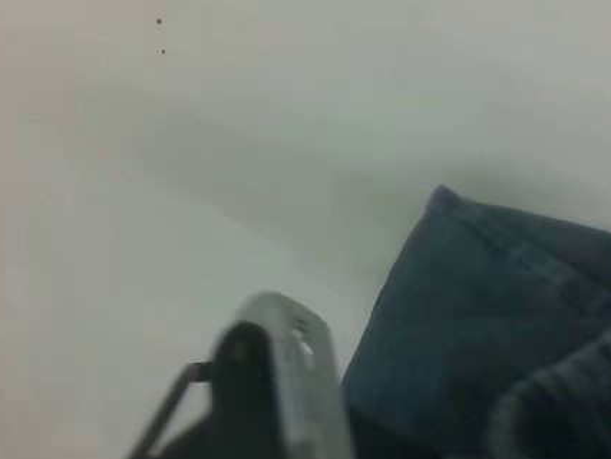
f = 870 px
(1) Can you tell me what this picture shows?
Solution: A dark blue-green piece of fabric with a stitched edge lies on a pale surface, with part of a blurry grey and black gripper in the foreground.
(2) distance from camera to point (527, 119)? Roughly is fine.
Solution: 48 centimetres
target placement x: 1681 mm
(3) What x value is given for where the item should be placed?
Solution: 1681 mm
(4) Does the point seen at (564, 317) fall at a range of less than 90 centimetres from the camera? Answer yes or no.
Solution: yes
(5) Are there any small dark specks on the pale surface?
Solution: Yes, there are two small dark specks near the top left.
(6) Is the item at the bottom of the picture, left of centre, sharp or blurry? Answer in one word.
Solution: Blurry
